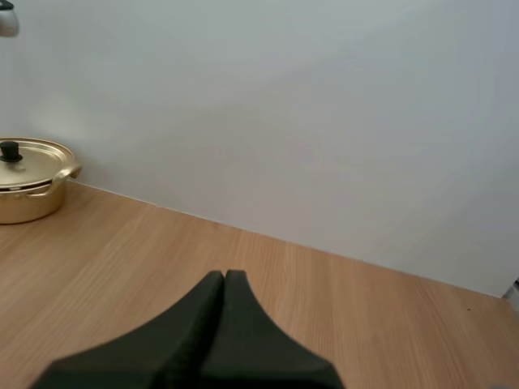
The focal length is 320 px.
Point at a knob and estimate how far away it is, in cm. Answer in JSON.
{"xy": [10, 147], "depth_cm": 44.9}
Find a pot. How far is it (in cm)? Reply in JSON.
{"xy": [36, 166], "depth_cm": 46.8}
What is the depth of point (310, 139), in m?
0.477
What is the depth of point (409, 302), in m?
0.502
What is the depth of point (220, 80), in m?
0.456
